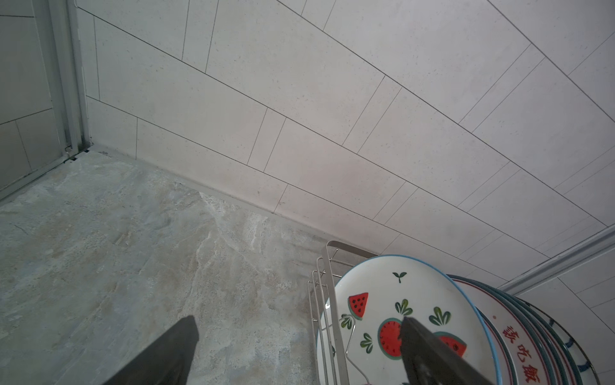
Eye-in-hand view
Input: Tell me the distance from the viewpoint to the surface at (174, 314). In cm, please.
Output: Roughly 27.2 cm.
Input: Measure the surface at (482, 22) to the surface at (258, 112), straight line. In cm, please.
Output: Roughly 36.7 cm.
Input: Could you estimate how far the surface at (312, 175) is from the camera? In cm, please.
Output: Roughly 47.4 cm.
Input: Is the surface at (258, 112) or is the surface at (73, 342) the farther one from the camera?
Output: The surface at (258, 112).
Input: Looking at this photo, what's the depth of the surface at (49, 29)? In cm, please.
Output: Roughly 30.5 cm.
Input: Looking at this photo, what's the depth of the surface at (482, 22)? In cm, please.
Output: Roughly 31.8 cm.
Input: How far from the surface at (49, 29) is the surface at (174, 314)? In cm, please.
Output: Roughly 41.3 cm.
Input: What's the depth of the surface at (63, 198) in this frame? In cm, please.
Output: Roughly 30.9 cm.
